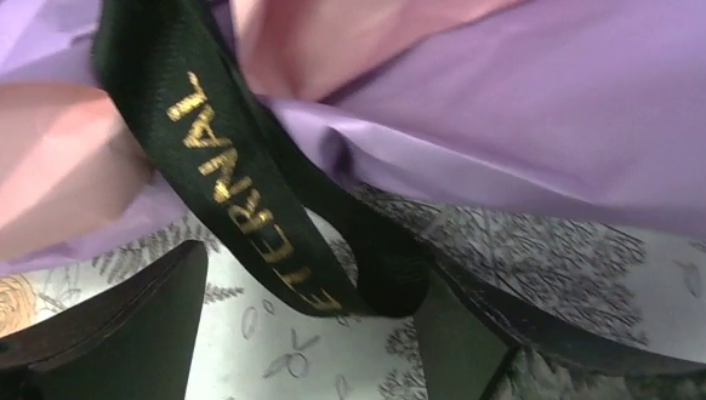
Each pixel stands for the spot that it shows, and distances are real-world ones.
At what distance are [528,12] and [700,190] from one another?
53 millimetres

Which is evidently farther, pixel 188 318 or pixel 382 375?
pixel 382 375

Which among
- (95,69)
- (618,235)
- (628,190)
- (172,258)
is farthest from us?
(618,235)

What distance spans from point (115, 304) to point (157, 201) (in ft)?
0.14

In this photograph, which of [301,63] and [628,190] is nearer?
[628,190]

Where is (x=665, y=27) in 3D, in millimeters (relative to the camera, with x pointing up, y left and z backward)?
(31, -56, -98)

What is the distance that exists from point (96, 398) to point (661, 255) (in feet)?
0.45

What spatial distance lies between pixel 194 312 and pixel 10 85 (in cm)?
6.5

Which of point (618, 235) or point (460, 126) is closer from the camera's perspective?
point (460, 126)

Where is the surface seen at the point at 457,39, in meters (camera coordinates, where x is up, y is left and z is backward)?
(0.036, -0.023, -0.120)

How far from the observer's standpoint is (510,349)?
0.08 m

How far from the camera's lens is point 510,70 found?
0.11 m

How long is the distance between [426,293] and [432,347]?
0.041 ft

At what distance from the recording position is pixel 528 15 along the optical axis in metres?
0.11

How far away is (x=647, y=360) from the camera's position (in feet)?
0.24

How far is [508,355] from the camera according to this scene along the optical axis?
75 millimetres

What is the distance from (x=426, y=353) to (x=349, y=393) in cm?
4.0

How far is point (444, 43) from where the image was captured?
0.12 meters

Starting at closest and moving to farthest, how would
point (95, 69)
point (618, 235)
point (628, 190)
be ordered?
point (628, 190) < point (95, 69) < point (618, 235)

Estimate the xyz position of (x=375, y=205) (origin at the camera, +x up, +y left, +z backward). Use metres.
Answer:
(-0.002, -0.006, -0.163)

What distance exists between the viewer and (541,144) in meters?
0.09

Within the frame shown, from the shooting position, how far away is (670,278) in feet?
0.46

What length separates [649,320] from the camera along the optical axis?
139 millimetres
